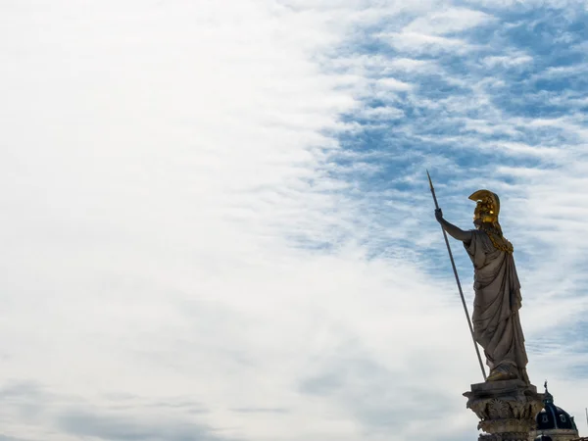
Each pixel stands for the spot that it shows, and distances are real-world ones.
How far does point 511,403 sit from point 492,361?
137cm

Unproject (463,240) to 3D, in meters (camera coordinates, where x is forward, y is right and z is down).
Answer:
(24.08, 4.39, 0.52)

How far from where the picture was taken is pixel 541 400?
75.5 ft

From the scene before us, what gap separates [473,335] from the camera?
78.2 ft

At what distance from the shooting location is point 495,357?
23.2 m

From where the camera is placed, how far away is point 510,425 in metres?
22.3

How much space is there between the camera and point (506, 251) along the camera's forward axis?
78.4ft

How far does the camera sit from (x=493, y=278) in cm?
2386

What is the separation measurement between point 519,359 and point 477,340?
120 cm

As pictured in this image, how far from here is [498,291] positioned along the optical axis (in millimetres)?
23703

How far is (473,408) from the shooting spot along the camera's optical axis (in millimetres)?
22984

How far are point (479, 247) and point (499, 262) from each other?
0.62 meters

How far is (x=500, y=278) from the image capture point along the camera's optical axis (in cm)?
2377

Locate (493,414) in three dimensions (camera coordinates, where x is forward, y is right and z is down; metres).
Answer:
(22.56, 4.85, 4.71)

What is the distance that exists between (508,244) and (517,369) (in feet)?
10.7

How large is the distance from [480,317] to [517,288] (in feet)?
3.92

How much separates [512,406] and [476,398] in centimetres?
97

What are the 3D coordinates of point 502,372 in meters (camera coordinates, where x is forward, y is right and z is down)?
(22.73, 5.10, 3.73)
